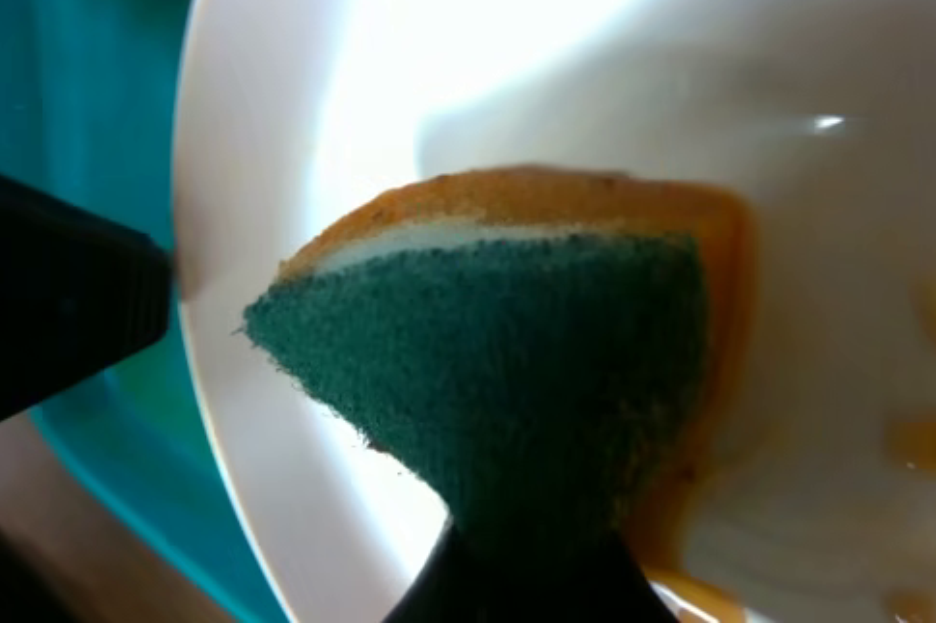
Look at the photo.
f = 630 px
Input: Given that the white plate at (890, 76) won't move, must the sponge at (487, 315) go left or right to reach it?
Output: Right
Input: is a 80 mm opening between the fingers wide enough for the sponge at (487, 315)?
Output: Yep
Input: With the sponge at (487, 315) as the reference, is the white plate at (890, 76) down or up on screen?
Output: Up
